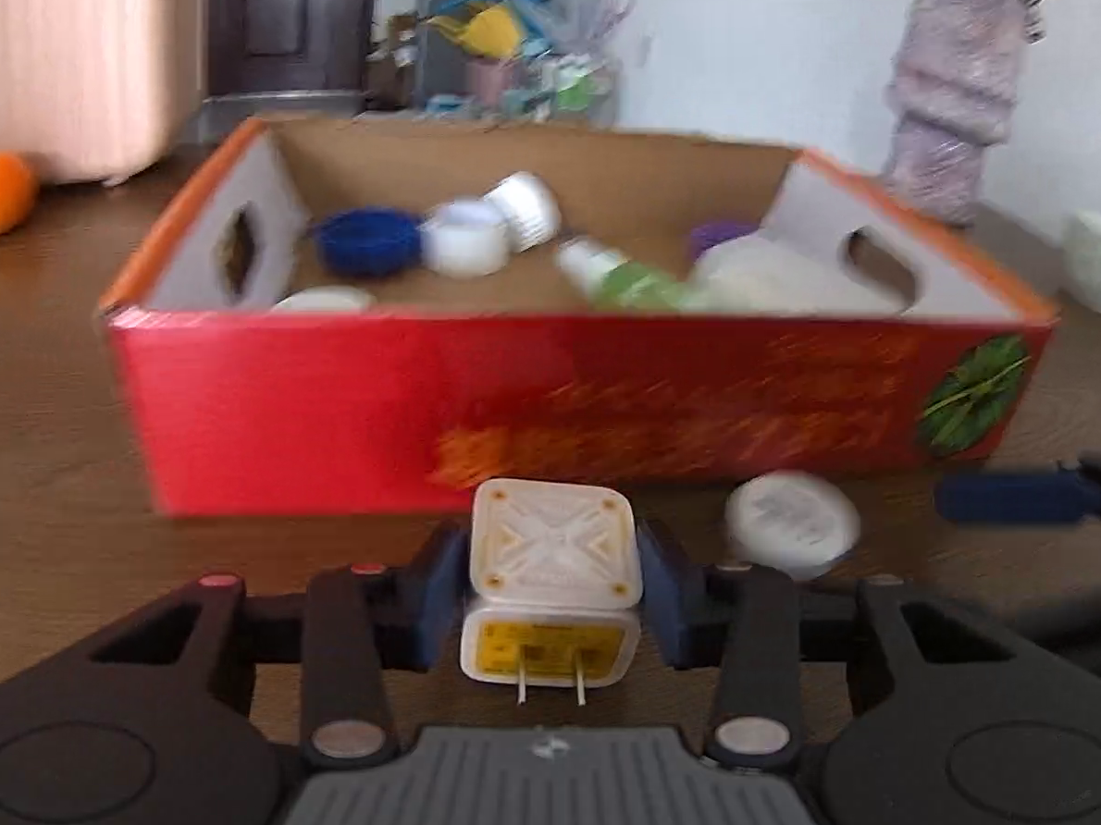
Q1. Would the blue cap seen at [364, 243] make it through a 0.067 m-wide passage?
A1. Yes.

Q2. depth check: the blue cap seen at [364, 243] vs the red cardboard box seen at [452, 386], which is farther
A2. The blue cap.

